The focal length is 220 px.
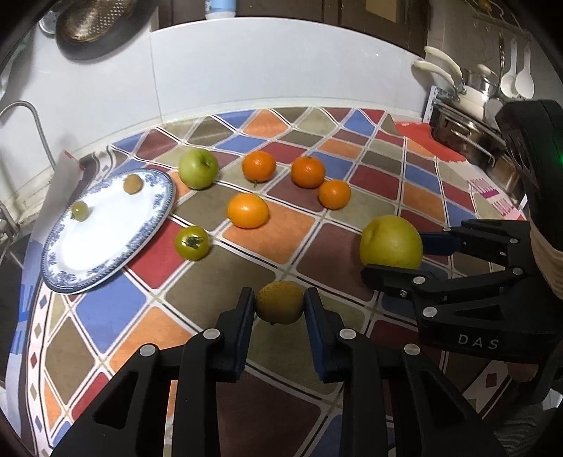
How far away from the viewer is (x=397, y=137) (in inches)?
16.41

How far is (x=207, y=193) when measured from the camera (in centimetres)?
24.4

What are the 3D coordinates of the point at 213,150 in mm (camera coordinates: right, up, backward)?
(-110, 148, -328)

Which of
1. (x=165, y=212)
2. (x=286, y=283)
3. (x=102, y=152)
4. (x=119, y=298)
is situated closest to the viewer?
(x=286, y=283)

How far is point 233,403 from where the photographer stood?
10.3 cm

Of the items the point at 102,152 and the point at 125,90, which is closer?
the point at 125,90

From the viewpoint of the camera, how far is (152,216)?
202 millimetres

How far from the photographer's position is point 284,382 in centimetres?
11.5

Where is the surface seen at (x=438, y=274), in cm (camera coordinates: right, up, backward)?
(15.7, -3.5, -16.9)

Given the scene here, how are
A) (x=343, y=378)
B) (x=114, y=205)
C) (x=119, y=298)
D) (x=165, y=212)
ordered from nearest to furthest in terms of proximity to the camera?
(x=343, y=378) < (x=119, y=298) < (x=165, y=212) < (x=114, y=205)

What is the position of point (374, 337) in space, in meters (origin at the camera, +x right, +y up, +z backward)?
(0.069, -0.071, -0.134)

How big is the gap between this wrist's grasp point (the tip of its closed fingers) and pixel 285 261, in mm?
52

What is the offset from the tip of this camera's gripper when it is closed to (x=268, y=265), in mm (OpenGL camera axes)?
(-9, 13, -46)

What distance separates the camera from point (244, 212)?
18.9 centimetres

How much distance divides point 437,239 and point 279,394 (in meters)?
0.159

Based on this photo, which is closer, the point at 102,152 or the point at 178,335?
the point at 178,335

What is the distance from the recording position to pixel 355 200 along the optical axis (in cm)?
24.1

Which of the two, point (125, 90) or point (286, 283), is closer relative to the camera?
point (286, 283)

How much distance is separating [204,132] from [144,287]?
0.316 m

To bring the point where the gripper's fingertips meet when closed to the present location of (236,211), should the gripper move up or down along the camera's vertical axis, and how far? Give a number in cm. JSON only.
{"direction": "up", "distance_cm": 6.0}

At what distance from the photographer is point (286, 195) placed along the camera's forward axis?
24.2 centimetres

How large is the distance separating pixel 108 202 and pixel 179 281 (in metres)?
0.198

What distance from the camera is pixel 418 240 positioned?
13.5cm

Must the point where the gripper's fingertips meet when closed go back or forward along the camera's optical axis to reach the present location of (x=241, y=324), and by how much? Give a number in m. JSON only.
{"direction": "back", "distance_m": 0.045}

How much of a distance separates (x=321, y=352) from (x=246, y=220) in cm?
14.1

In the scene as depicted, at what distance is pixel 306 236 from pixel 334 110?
359 millimetres

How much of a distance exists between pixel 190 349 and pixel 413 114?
0.752m
